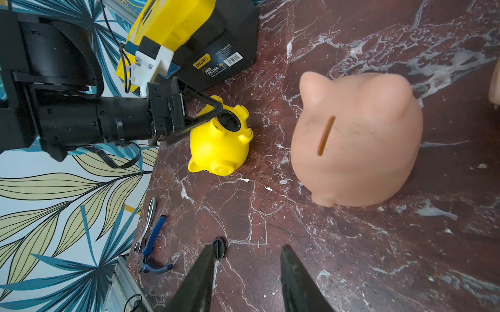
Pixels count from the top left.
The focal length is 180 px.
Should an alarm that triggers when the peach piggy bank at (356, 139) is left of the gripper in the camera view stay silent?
Yes
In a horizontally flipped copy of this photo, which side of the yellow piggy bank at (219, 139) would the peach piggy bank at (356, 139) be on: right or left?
Left
